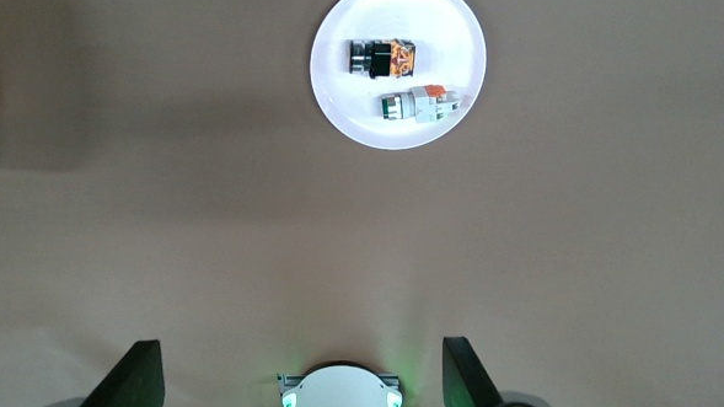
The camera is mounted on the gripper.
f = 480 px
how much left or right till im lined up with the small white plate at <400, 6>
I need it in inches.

right 3.2 inches

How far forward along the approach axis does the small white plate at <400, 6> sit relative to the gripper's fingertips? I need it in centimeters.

roughly 34.5 centimeters

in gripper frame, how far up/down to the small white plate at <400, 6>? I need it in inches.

up 7.6 inches

